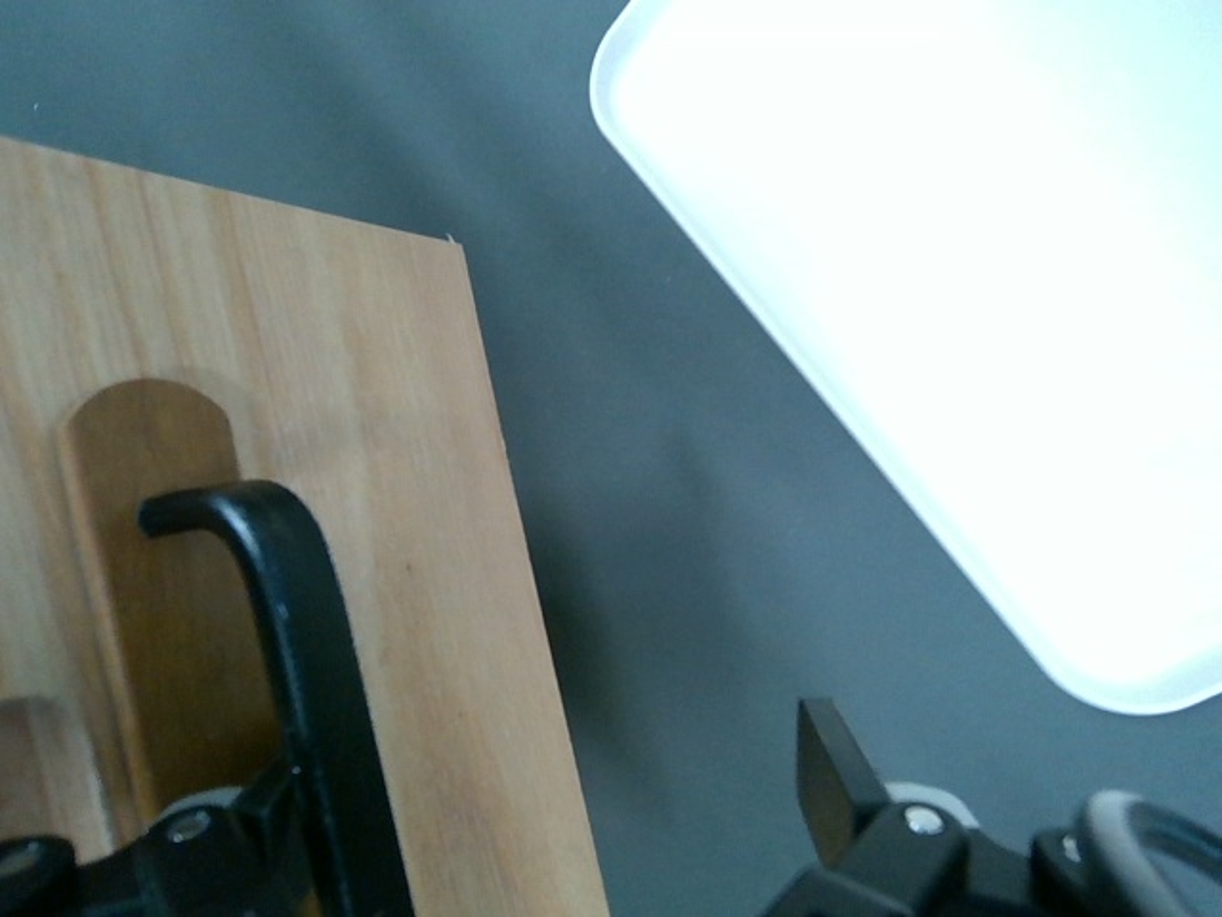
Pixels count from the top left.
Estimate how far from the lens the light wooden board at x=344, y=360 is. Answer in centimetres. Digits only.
18.6

